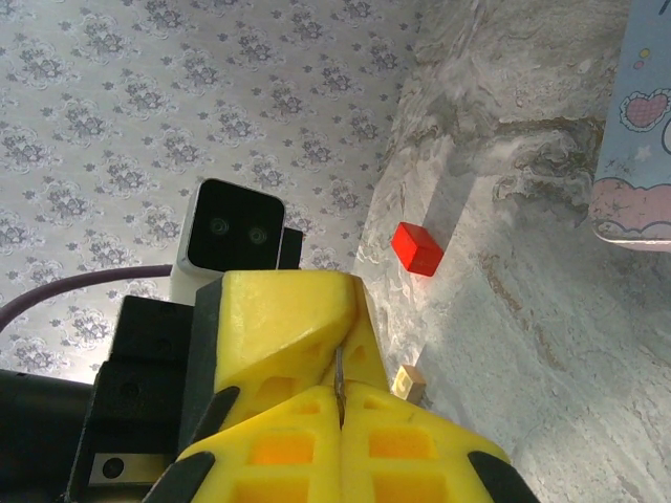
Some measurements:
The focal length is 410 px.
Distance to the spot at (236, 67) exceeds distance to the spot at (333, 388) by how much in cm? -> 51.3 centimetres
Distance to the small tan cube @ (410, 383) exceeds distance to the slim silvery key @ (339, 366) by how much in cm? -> 27.5 centimetres
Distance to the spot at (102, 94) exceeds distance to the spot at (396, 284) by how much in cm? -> 8.4 centimetres
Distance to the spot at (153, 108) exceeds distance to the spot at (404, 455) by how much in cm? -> 50.9 centimetres
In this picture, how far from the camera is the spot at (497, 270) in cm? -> 31.8 centimetres
